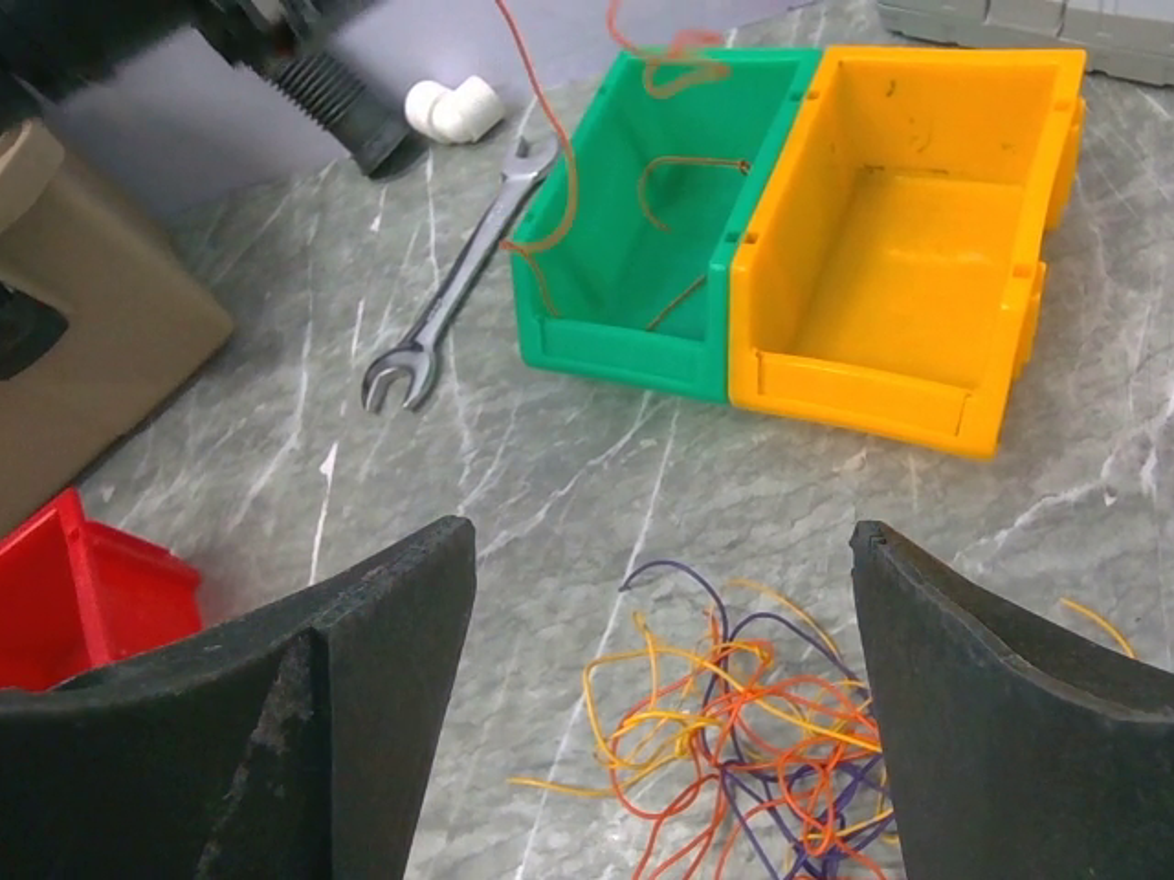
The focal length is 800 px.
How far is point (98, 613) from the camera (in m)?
0.364
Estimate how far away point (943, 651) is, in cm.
9.4
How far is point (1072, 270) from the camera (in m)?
0.385
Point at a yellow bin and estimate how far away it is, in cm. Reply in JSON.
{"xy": [888, 274], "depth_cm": 41.3}
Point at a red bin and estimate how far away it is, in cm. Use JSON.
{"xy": [30, 605], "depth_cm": 43.0}
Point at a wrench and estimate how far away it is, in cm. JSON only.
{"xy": [408, 362], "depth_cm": 48.5}
